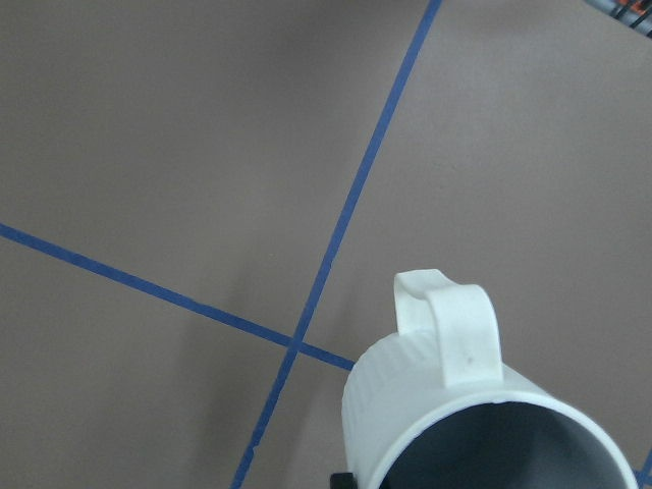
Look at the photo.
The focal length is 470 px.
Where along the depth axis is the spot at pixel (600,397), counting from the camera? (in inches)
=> ~18.7 inches.
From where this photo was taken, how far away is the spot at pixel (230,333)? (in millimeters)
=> ~426 millimeters.
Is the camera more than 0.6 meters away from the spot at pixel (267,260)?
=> No.
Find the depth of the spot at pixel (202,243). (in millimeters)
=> ~418 millimeters.
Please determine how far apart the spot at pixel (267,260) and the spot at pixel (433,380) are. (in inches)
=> ~11.1 inches.
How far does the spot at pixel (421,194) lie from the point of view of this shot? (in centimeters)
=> ~43.9 centimeters.
